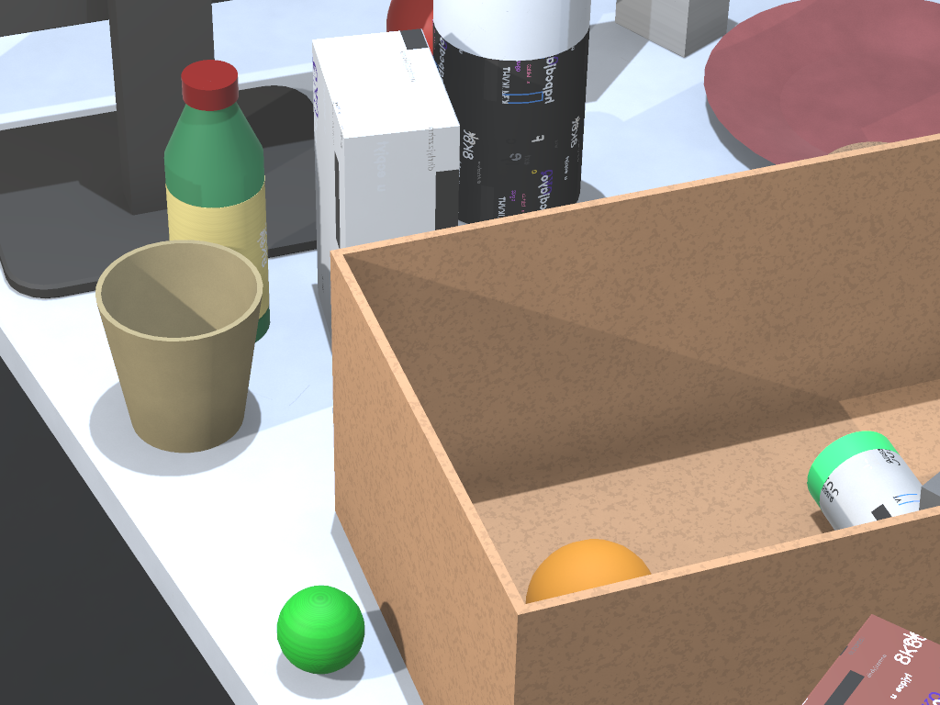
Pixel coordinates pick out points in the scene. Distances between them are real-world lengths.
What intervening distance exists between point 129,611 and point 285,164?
80.8cm

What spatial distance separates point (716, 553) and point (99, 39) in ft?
2.029

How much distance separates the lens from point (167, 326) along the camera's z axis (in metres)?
1.362

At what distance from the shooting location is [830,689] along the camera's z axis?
990 millimetres

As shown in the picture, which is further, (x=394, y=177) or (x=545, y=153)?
(x=545, y=153)

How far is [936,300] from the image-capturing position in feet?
4.448

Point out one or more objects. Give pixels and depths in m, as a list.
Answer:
- bottle [218, 172]: 1.332 m

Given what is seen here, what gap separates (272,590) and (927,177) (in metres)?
0.401

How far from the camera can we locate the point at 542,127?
4.571 feet

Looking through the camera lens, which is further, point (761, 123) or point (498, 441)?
point (761, 123)

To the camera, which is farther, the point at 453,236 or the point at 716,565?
the point at 453,236

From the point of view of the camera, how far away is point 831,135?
62.26 inches

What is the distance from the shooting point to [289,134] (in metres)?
1.560

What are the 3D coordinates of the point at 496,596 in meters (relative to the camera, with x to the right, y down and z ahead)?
(0.011, 0.101, 1.034)

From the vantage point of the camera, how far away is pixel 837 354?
1355 mm

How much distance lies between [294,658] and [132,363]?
0.196 meters

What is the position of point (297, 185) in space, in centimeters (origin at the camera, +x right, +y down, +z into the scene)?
(-10.5, -10.2, 151.6)

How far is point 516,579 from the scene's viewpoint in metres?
1.263
